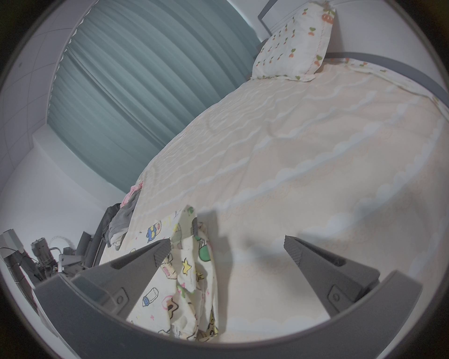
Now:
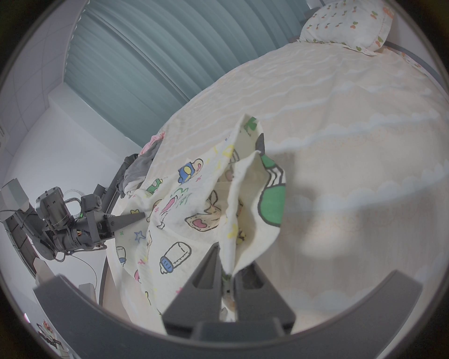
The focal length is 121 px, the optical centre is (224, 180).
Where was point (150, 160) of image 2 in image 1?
[131, 211]
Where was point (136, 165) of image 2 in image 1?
[119, 217]
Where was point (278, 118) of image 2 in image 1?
[213, 182]
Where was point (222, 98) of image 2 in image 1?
[185, 152]
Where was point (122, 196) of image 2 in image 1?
[109, 246]
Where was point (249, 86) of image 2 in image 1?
[204, 141]
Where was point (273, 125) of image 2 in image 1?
[209, 190]
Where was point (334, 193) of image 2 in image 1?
[237, 248]
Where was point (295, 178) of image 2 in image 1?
[215, 236]
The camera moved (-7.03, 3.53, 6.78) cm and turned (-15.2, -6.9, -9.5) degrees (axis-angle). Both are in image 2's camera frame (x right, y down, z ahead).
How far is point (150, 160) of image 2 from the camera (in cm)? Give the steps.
Same point in image 1: (131, 211)
Lens distortion: too large to triangulate
Estimated depth ≈ 52.3 cm
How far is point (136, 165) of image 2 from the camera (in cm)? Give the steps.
Same point in image 1: (119, 217)
Lens distortion: too large to triangulate
Estimated depth ≈ 47.5 cm
